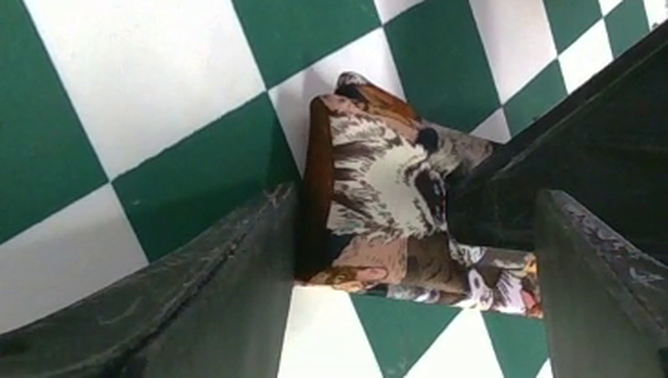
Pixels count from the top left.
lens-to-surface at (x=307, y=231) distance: 155 mm
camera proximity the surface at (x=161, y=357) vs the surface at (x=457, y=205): The surface at (x=161, y=357)
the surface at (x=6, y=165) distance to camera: 120 mm
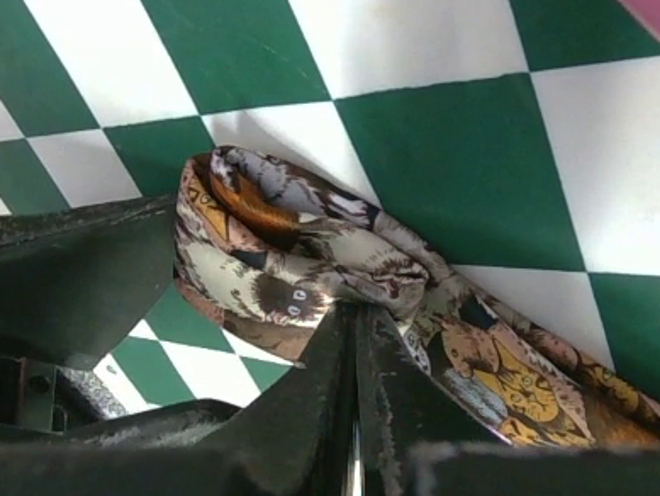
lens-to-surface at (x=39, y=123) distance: 194 mm
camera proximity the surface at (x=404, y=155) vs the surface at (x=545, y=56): The surface at (x=545, y=56)
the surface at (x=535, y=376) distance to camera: 133 mm
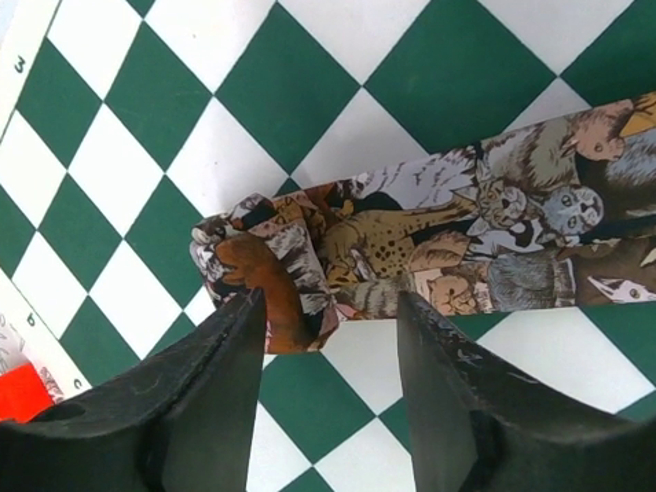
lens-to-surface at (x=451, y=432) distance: 75 mm
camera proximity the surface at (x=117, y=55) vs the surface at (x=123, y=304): The surface at (x=117, y=55)
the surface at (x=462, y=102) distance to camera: 154 mm
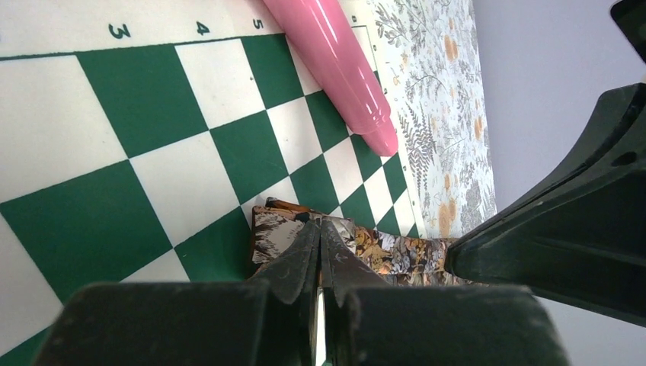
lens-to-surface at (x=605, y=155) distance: 140 mm
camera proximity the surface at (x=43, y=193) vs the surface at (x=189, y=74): The surface at (x=43, y=193)
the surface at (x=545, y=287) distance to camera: 138 mm
